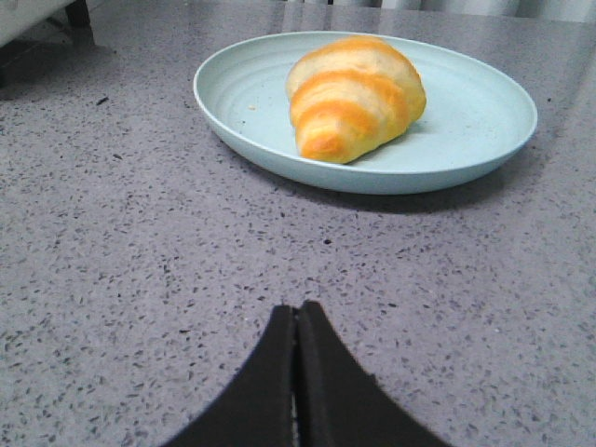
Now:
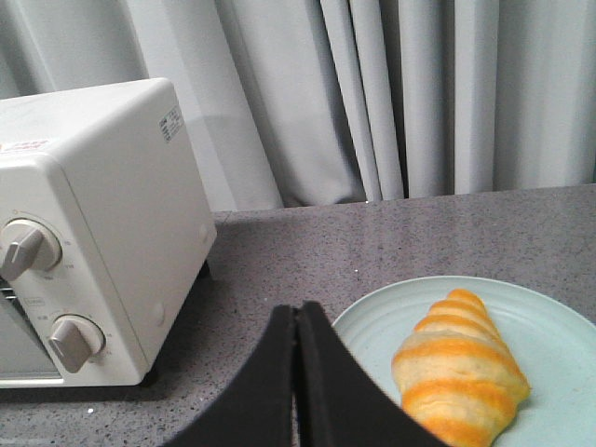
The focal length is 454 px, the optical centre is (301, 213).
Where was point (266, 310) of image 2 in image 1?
[153, 55]
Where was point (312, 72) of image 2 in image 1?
out of view
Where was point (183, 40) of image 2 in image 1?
out of view
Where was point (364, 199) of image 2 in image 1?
[284, 2]
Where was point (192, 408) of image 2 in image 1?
[42, 109]
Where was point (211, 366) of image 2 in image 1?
[75, 84]
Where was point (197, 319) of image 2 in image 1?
[66, 52]
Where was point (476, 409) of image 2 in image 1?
[369, 99]
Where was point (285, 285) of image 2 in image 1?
[180, 42]
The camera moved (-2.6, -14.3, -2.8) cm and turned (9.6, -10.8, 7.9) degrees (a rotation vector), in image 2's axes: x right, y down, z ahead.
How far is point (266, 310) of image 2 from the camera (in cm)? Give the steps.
Match in image 1: (153, 55)
Lens distortion: small
With the camera's turn undone = (153, 55) rotated by (-9.6, 10.8, -7.9) degrees = (234, 155)
Parallax in y = 155 − 310 = -155 px
Pixels from centre = 155 − 213 = -58 px
Depth = (focal length × move down − pixels from centre × move ahead) / parallax = (454 × (-14.3) − (-58) × (-2.8)) / (-155) = (-6492.2 − 162.4) / (-155) = -6654.6 / (-155) = 42.9 cm
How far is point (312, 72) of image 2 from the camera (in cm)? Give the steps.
Match in image 1: out of view, so can't triangulate
Depth by eye ≈ 54.2 cm
